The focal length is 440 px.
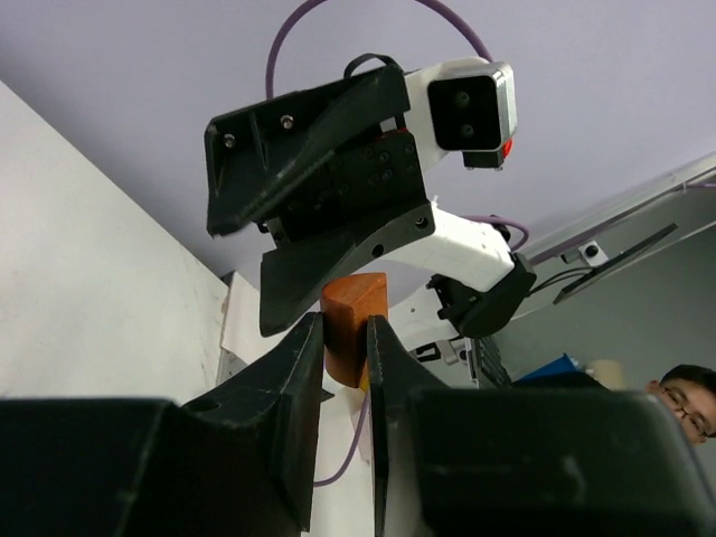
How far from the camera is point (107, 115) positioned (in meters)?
0.634

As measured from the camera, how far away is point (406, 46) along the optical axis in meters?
0.617

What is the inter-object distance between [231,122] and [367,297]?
13.9cm

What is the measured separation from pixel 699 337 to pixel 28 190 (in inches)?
120.39

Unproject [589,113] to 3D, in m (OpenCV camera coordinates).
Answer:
(0.373, -0.264, 0.720)

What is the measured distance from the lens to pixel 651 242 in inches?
29.26

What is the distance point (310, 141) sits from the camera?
219 millimetres

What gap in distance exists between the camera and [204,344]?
69.2cm

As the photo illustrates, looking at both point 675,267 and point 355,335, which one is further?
point 675,267

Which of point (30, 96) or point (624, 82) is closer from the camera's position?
point (30, 96)

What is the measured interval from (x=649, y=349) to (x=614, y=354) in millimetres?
185

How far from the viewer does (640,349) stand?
8.361 ft

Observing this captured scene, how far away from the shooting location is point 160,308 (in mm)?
644

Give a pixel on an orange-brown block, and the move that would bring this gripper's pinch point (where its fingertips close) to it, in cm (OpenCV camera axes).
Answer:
(351, 326), offset (0.4, -0.6, -0.2)

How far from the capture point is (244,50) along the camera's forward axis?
23.63 inches

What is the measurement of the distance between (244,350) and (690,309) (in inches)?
110.84

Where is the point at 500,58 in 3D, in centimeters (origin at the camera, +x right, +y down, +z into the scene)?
(19.9, -31.3, 63.6)

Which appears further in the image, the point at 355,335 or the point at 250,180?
the point at 250,180
